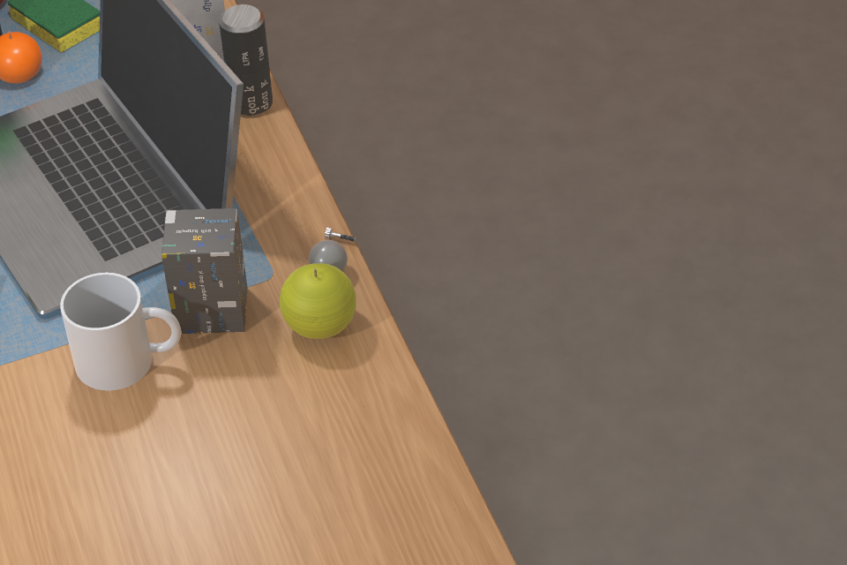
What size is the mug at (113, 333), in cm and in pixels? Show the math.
True size ≈ 11.9 cm
Endpoints: (67, 288), (149, 369)
Apparent size = √((149 − 67)² + (369 − 288)²) = 115 px
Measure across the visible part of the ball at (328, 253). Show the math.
True size ≈ 3.9 cm
Endpoints: (312, 249), (347, 258)
Apparent size = √((347 − 312)² + (258 − 249)²) = 36 px
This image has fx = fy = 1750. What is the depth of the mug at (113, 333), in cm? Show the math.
Depth = focal length × true size / apparent size = 1750 × 11.9 / 115 = 181.1 cm
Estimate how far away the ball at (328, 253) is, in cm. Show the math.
Depth = focal length × true size / apparent size = 1750 × 3.9 / 36 = 189.6 cm
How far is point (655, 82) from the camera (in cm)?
352.4
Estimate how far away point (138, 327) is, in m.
1.788
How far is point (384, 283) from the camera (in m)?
3.143
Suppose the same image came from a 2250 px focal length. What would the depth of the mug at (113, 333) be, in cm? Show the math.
Depth = focal length × true size / apparent size = 2250 × 11.9 / 115 = 232.8 cm
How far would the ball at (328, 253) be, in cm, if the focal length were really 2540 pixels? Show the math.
Depth = focal length × true size / apparent size = 2540 × 3.9 / 36 = 275.2 cm
